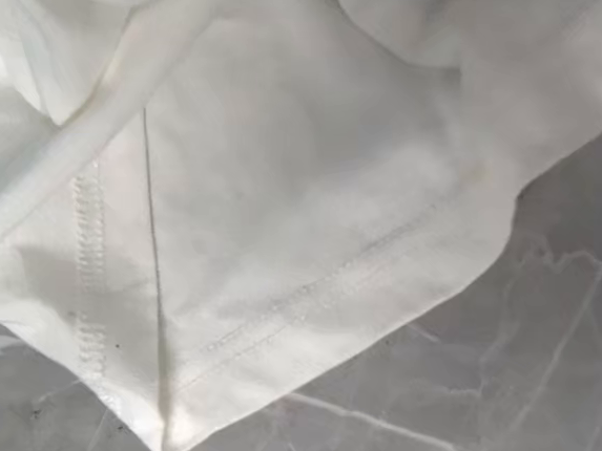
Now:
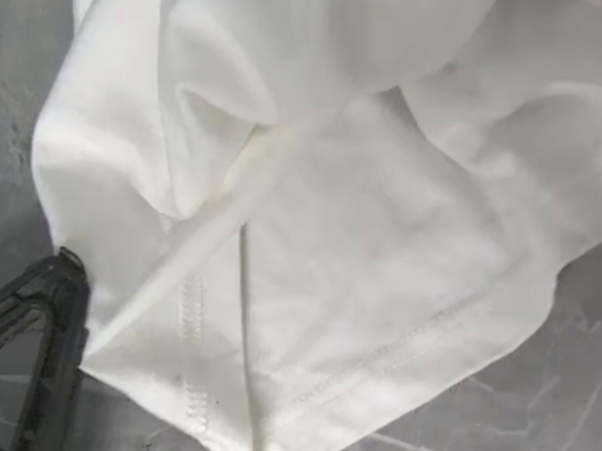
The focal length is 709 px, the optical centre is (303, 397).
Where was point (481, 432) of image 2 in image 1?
[426, 391]
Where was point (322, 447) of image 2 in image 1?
[234, 408]
